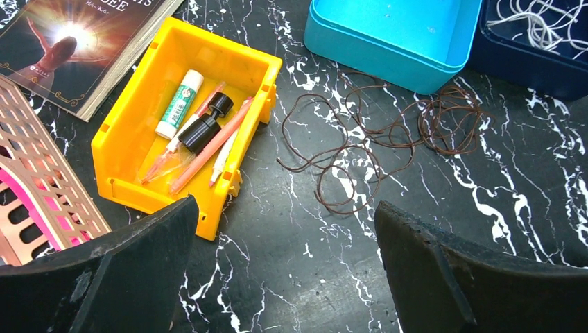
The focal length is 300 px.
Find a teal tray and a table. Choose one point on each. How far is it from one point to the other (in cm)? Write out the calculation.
Teal tray: at (381, 55), depth ≈ 33.9 cm
Table: at (291, 291), depth ≈ 30.9 cm
Difference in the image plane ≈ 27.5 cm
Depth difference = 33.9 − 30.9 = 3.0 cm
Total distance = √(difference in the image plane² + depth difference²) = √(27.5² + 3.0²) = 27.7 cm
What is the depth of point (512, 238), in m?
0.342
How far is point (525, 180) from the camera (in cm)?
36.0
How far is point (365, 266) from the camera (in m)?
0.321
